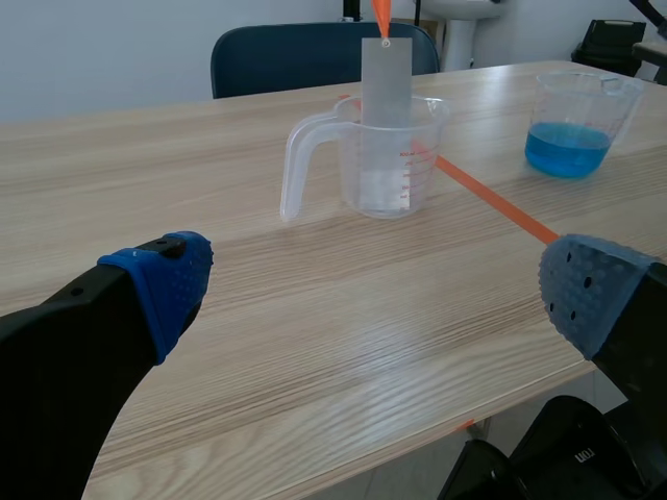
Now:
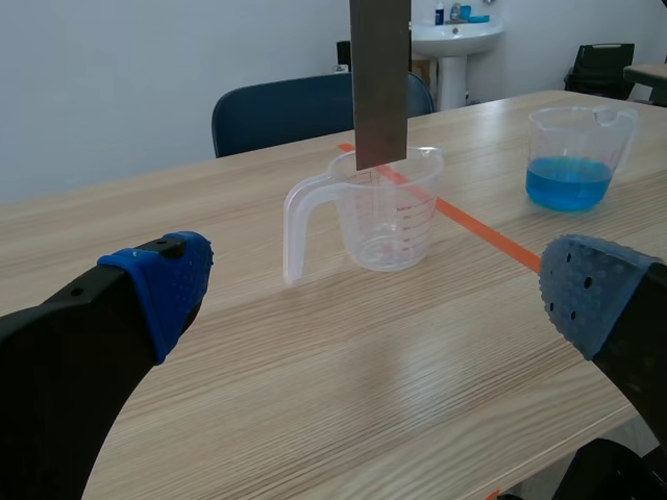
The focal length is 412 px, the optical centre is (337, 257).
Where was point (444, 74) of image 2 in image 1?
[451, 37]
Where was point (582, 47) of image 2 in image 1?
[593, 21]
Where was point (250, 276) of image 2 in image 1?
[247, 214]
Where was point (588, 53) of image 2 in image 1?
[599, 28]
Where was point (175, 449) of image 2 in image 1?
[170, 365]
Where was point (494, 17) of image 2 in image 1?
out of view
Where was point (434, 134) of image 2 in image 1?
[437, 93]
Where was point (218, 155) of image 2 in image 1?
[215, 96]
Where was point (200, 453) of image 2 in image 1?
[195, 370]
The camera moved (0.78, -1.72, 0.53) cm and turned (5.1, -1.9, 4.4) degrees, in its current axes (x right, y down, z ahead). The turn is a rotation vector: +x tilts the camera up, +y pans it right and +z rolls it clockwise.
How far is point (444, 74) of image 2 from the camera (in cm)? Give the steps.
Match in image 1: (451, 37)
Lens distortion: small
Corrected for the turn = (451, 37) rotated by (-5.1, 1.9, -4.4) degrees = (445, 72)
Shift in y = 72 - 74 = -2 px, too small to triangulate
Estimated depth ≈ 252.2 cm
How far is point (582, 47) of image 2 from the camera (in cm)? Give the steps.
Match in image 1: (593, 21)
Lens distortion: small
Corrected for the turn = (593, 21) rotated by (-5.1, 1.9, -4.4) degrees = (582, 45)
Shift in y = 45 - 47 = -2 px, too small to triangulate
Estimated depth ≈ 236.4 cm
